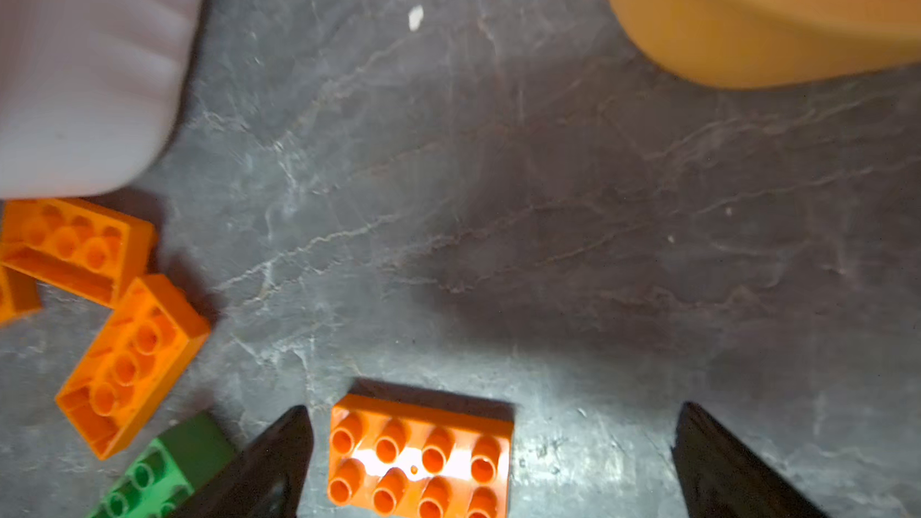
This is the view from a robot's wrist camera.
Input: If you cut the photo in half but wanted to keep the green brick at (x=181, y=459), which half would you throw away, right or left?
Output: Right.
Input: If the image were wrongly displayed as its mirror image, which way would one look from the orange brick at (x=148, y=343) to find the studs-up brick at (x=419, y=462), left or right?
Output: Left.
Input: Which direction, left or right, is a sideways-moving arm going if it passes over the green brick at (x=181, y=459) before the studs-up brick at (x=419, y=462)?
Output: Right.
